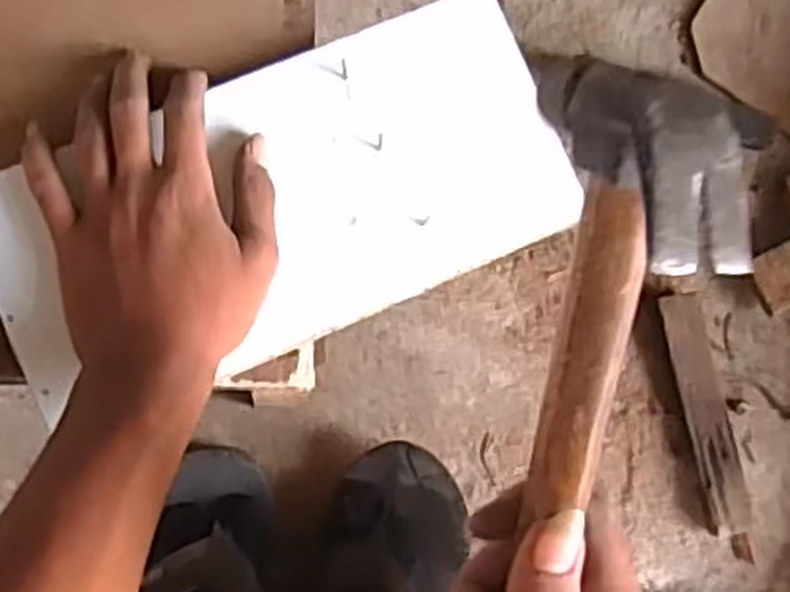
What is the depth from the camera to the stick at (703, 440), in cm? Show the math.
Edge pixels: (676, 287), (740, 559)
Physical size parallel to the image plane ~ 20.9 cm
Size in pixels = sqrt((740 - 676)**2 + (559 - 287)**2) = 279 px
Focal length ~ 970 px
Depth = focal length * physical size / size in pixels = 970 * 20.9 / 279 = 72.7 cm
